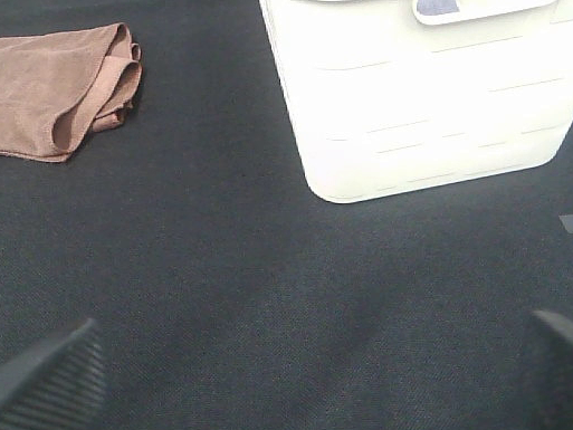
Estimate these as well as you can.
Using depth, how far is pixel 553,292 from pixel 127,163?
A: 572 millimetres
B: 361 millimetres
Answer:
B
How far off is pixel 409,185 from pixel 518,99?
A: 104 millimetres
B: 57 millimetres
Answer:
A
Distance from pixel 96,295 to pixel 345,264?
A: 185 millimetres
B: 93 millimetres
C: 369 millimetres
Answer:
A
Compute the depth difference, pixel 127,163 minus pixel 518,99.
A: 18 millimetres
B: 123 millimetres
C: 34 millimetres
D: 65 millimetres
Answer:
B
